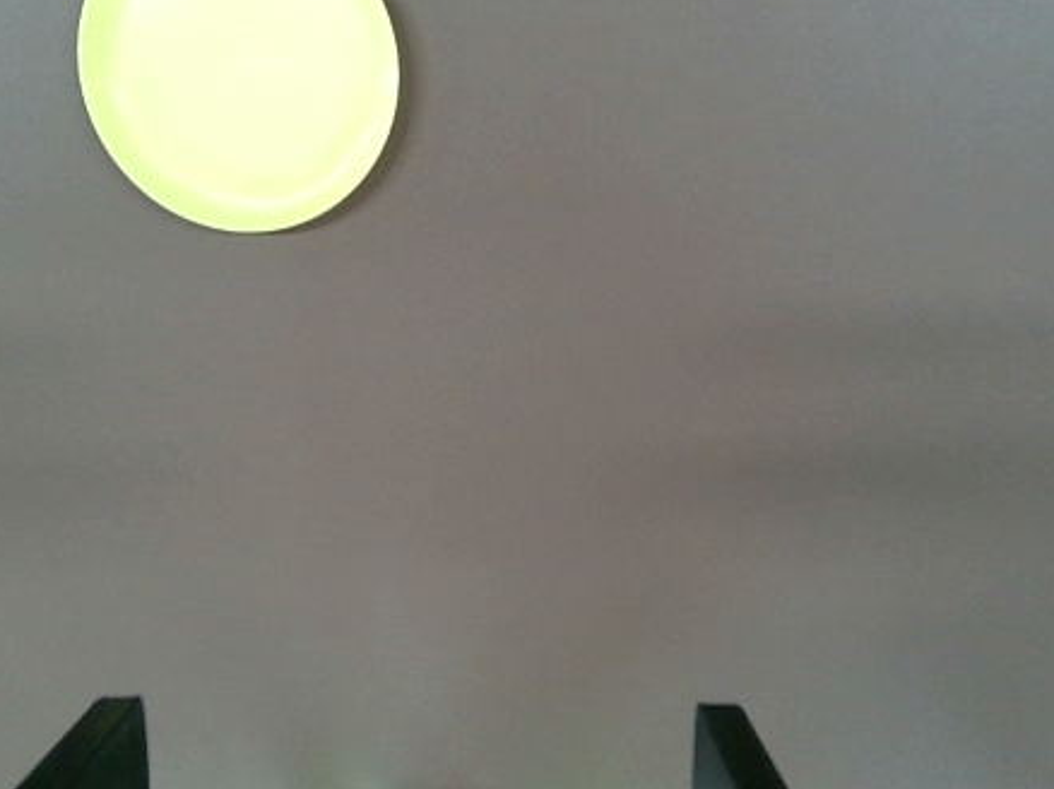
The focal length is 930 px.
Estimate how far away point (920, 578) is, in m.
0.649
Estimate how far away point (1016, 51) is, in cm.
54.3
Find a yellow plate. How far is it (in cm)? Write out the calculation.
Position in the image: (237, 63)
Edges: (78, 63), (400, 63)
Apparent size = 400 - 78 = 322 px
True size ~ 18.7 cm
Distance = focal length * true size / apparent size = 930 * 18.7 / 322 = 54.0 cm
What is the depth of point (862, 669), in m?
0.672
